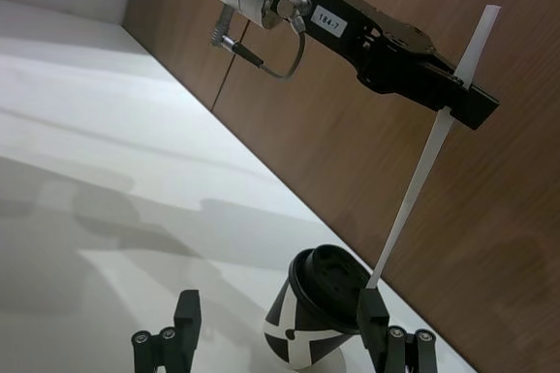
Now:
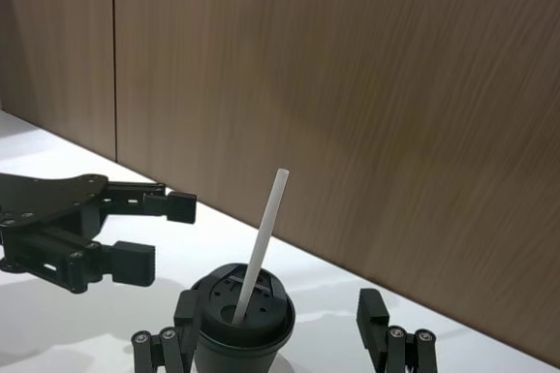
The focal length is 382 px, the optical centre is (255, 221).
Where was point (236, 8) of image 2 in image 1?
[391, 13]
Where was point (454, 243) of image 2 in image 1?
[509, 305]
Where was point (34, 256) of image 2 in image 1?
moved
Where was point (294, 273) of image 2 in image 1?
hidden
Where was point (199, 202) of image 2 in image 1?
[275, 177]
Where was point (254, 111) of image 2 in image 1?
[365, 114]
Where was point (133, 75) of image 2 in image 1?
[261, 38]
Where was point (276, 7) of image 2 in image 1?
[431, 25]
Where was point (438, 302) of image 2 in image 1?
[467, 352]
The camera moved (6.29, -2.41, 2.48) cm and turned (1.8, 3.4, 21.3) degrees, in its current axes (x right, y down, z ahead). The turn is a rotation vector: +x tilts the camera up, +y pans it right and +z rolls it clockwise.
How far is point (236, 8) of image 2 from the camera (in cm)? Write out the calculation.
In image 1: (391, 13)
Lens distortion: small
Corrected for the turn = (391, 13) rotated by (-1.8, -3.4, -21.3) degrees = (285, 1)
Disparity in x = 285 - 236 = 49 px
Pixels from centre = 285 - 255 = 30 px
Depth = (focal length · move right - pixels from centre · move ahead) / disparity = (382 · 6.29 - 30 · 2.48) / 49 = (2402.78 - 74.4) / 49 = 2328.38 / 49 = 47.5 cm
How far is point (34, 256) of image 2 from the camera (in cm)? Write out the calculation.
In image 1: it moved, so can't triangulate
Depth ≈ 16.9 cm
